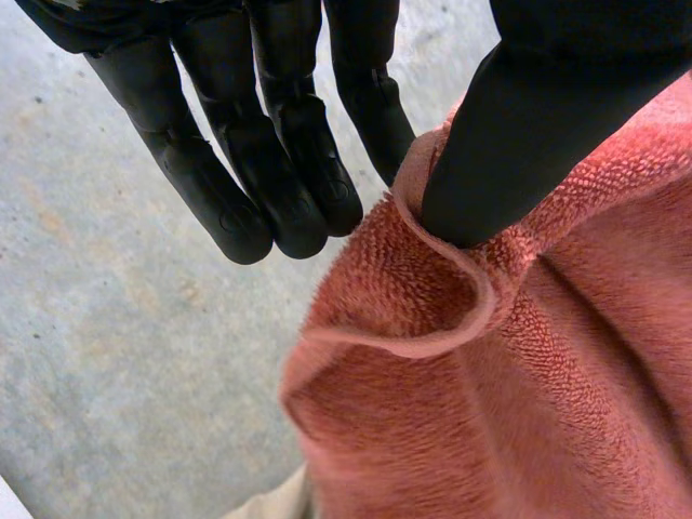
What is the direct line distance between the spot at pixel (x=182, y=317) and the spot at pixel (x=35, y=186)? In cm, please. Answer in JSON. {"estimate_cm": 26.4}
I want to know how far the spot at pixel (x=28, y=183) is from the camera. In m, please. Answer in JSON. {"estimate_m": 0.571}
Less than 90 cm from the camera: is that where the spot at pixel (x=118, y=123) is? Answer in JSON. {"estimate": true}
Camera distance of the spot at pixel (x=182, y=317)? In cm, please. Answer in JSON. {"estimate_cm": 61.2}
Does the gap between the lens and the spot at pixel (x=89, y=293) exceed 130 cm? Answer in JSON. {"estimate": false}
